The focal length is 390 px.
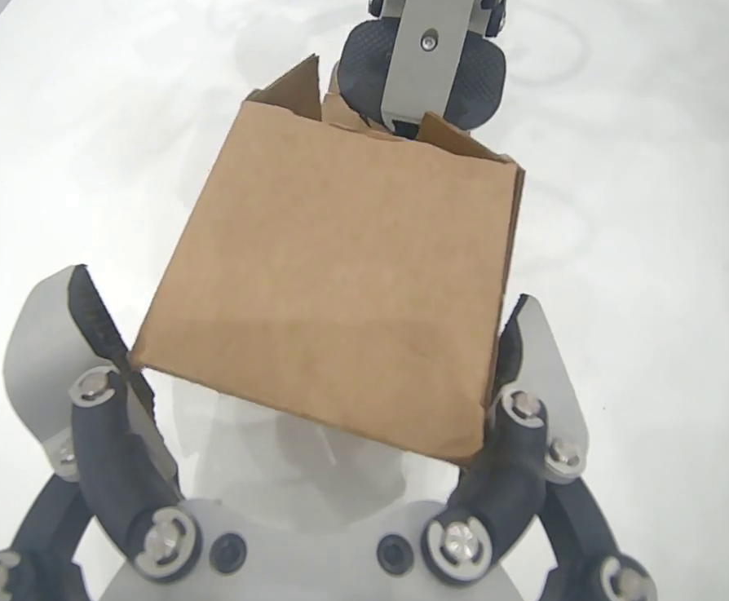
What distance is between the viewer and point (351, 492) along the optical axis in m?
0.15

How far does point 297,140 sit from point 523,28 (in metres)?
0.22

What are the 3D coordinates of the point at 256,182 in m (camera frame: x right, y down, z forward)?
(-0.029, -0.032, 0.101)

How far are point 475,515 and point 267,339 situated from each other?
5.2cm

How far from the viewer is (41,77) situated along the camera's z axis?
201mm

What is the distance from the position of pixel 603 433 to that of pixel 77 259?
9.69 inches

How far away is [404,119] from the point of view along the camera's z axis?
0.425 ft

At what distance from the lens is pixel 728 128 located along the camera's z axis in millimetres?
229

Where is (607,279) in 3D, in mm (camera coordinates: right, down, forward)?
(112, -10, 191)

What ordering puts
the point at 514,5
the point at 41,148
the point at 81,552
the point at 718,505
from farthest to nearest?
the point at 514,5 > the point at 41,148 > the point at 718,505 > the point at 81,552

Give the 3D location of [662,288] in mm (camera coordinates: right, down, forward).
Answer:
(139, -6, 192)

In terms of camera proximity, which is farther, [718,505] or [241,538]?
[718,505]

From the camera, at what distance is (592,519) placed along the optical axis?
80mm

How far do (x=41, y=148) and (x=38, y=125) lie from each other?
0.69 inches

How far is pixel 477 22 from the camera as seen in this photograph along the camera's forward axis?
129 millimetres

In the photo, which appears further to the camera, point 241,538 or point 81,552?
point 81,552

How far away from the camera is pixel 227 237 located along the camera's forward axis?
9.5cm

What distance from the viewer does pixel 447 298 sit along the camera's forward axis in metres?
0.10

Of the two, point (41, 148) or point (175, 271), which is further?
point (41, 148)

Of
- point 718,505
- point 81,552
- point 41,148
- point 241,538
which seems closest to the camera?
point 241,538

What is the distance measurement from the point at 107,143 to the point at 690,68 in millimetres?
351

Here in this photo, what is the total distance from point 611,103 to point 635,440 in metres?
0.18

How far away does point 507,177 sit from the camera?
0.11 meters
